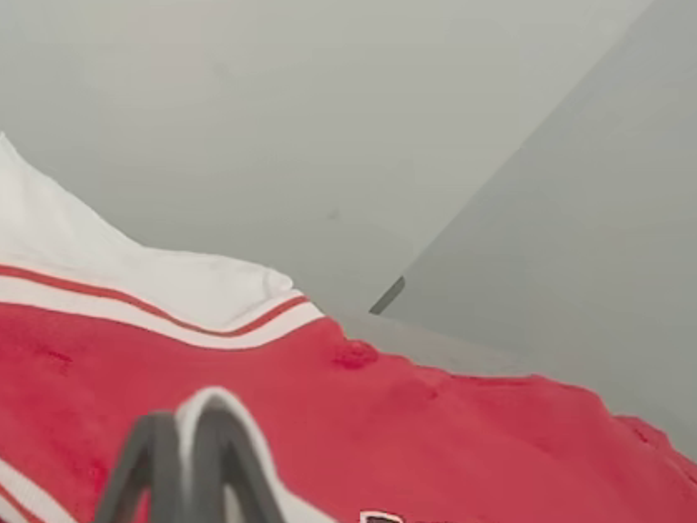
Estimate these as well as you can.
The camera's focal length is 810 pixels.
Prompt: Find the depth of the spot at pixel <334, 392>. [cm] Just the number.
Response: 29.6

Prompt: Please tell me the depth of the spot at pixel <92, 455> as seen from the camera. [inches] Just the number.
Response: 7.8

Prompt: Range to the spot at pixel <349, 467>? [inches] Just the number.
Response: 10.7

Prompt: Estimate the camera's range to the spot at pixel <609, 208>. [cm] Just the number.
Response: 80.5

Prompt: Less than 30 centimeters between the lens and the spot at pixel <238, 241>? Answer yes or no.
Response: no

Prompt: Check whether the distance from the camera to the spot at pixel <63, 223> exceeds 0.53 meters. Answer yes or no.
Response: no

